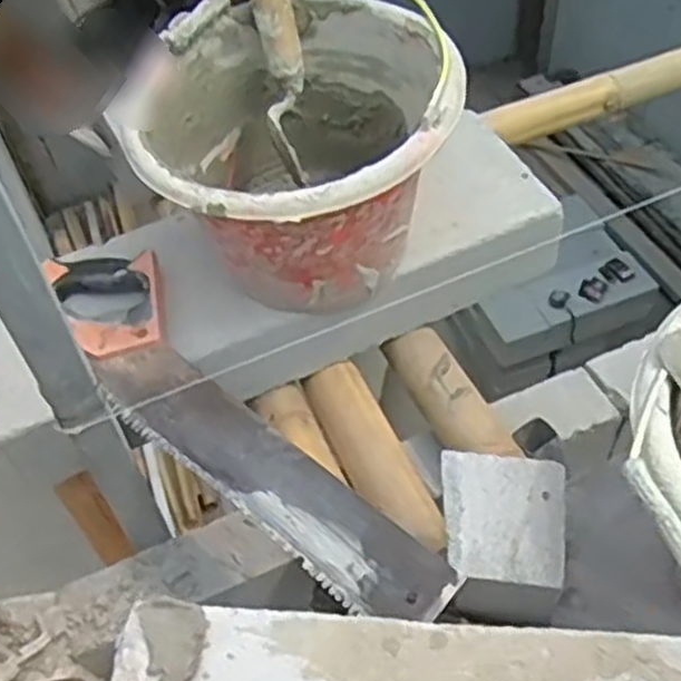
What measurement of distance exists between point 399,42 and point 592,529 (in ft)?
1.541

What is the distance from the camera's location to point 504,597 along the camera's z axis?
2.131ft

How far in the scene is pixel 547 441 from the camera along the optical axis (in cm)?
82.8

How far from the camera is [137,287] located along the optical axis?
841 millimetres

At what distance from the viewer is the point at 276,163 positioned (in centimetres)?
89.7

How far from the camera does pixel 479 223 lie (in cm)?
88.0

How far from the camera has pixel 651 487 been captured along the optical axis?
498 millimetres

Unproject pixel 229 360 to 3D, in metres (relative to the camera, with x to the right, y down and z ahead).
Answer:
(-0.104, 0.019, 0.783)

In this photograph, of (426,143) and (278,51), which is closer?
(426,143)

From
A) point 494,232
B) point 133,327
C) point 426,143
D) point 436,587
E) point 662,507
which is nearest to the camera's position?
point 662,507

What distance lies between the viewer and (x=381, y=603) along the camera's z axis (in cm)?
60.2

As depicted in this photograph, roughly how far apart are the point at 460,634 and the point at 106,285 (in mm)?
533

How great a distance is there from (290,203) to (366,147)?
28.3 cm

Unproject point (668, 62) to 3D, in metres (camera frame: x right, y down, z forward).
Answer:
(0.436, -0.369, 1.113)

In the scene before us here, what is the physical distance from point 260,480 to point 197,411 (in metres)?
0.089

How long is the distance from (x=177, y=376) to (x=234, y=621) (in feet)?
1.046

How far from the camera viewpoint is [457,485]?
641mm

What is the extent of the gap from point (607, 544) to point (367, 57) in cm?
50.2

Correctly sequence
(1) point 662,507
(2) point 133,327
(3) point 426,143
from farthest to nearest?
(2) point 133,327 → (3) point 426,143 → (1) point 662,507

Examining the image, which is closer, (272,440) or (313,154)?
(272,440)

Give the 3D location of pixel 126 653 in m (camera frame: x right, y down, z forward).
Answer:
(-0.118, 0.172, 0.464)

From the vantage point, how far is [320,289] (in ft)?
2.531
